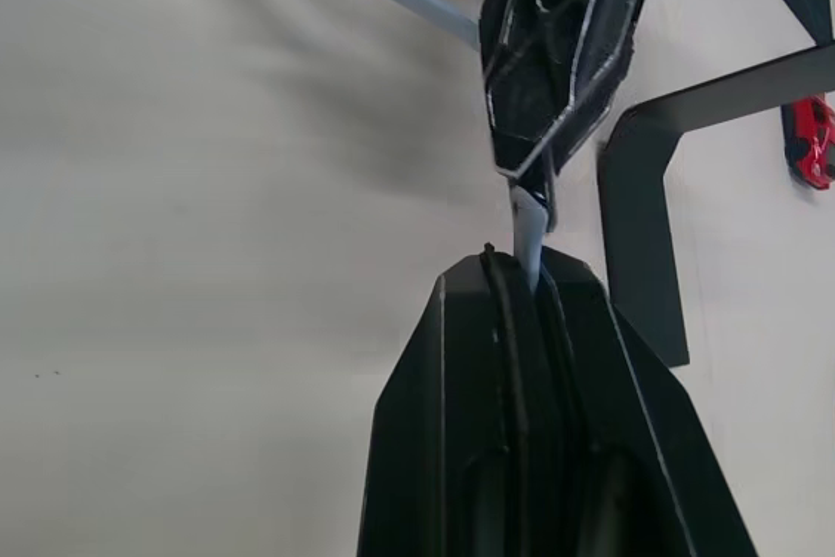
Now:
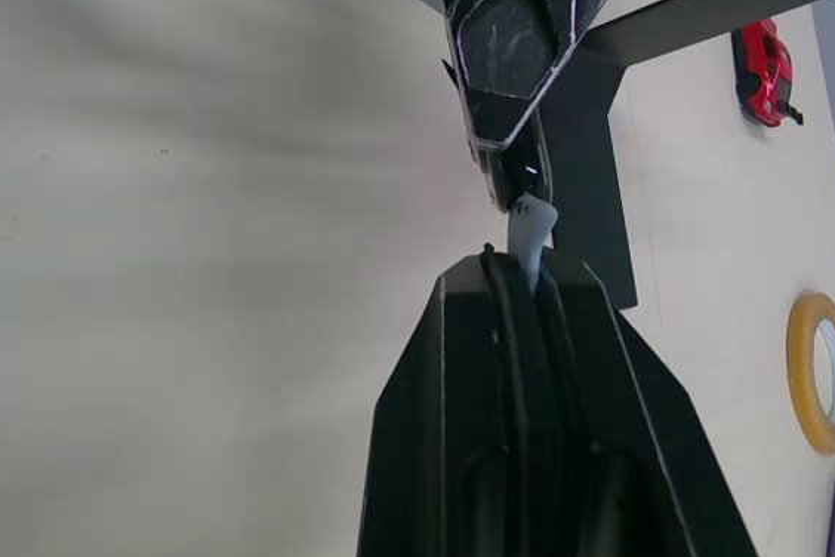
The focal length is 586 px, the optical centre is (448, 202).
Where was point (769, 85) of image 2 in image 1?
[817, 149]
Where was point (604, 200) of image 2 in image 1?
[658, 258]
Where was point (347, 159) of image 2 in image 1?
[434, 213]
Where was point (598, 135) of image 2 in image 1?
[653, 195]
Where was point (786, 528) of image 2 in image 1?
out of view
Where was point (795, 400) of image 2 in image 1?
out of view
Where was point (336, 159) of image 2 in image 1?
[426, 213]
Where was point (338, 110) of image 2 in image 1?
[428, 169]
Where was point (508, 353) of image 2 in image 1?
on the gripper
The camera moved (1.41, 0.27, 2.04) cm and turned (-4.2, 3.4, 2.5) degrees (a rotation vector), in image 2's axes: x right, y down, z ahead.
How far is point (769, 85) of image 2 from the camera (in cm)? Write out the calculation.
Match in image 1: (817, 149)
Lens distortion: small
Corrected for the turn = (817, 149) rotated by (4.2, -3.4, -2.5) degrees = (770, 93)
Shift in y = 93 - 85 = 8 px, too small to triangulate
Depth ≈ 41.2 cm
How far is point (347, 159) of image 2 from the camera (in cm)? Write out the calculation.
Match in image 1: (434, 213)
Lens distortion: small
Corrected for the turn = (434, 213) rotated by (4.2, -3.4, -2.5) degrees = (399, 171)
Shift in x = 399 - 347 = 52 px
Pixels from centre = 399 - 448 = -49 px
Depth = (focal length × move right - pixels from centre × move ahead) / shift = (586 × 1.41 - (-49) × 2.04) / 52 = (826.26 - (-99.96)) / 52 = 926.22 / 52 = 17.8 cm
